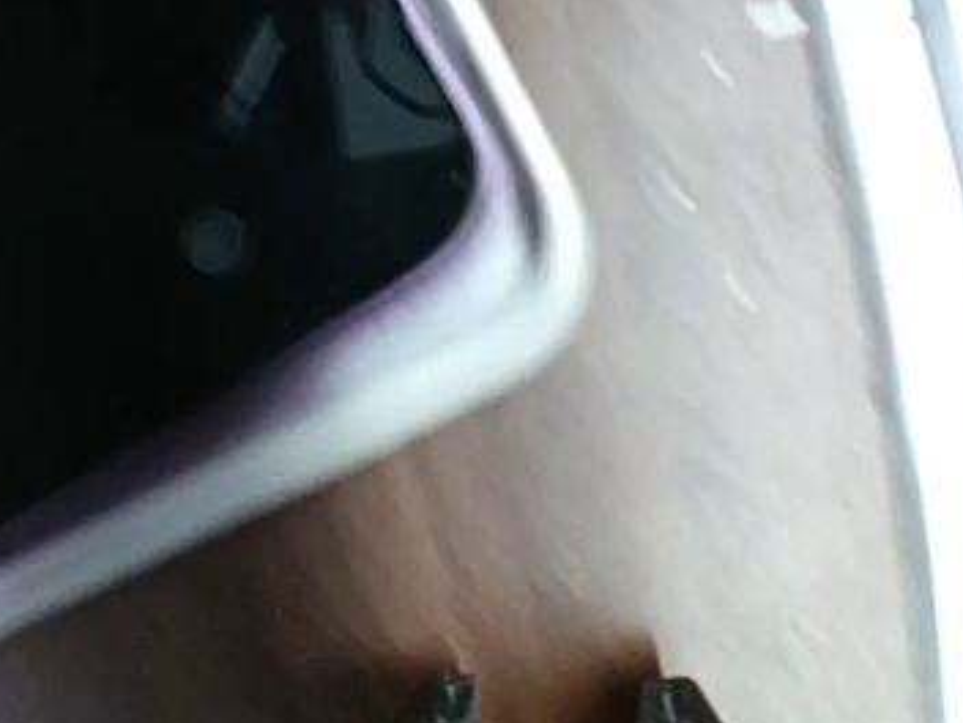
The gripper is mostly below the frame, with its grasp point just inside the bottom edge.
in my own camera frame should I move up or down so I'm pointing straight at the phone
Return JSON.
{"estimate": "up"}

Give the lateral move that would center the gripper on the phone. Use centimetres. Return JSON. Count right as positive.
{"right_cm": -4.8}

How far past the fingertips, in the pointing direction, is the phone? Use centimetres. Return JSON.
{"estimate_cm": 2.5}

